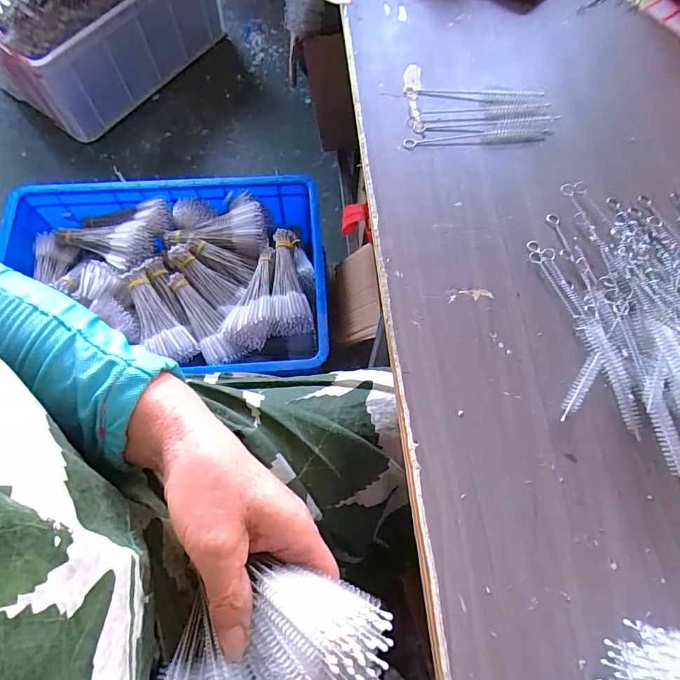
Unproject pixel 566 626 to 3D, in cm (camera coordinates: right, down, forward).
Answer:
(13.3, 16.8, 25.9)

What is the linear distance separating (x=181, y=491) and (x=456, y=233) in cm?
26.9

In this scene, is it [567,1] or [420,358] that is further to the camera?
[567,1]

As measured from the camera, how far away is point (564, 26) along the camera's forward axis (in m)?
0.433

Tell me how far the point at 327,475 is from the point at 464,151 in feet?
0.979

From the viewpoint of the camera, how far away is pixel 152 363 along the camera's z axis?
0.257 metres

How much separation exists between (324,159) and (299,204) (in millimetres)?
301

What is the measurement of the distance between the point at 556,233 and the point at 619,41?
235 mm

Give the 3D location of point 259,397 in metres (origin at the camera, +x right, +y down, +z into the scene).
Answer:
(-0.070, 0.050, 0.386)

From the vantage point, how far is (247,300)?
2.634 ft

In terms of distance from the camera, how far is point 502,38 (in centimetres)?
42.6

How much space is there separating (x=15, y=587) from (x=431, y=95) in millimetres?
433

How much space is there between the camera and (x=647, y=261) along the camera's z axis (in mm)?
321

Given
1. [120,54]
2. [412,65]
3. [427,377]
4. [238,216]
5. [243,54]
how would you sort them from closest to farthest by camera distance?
[427,377] < [412,65] < [238,216] < [120,54] < [243,54]

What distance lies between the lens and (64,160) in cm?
124.5

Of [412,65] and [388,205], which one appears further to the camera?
[412,65]

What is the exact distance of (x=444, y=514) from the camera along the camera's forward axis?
0.912 ft

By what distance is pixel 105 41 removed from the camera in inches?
46.94

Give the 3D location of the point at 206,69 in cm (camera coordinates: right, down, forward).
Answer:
(-38.7, -78.2, 128.4)

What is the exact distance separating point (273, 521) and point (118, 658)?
8.5 centimetres

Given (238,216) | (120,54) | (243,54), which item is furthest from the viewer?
(243,54)

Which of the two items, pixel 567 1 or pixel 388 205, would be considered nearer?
pixel 388 205

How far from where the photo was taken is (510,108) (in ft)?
1.266
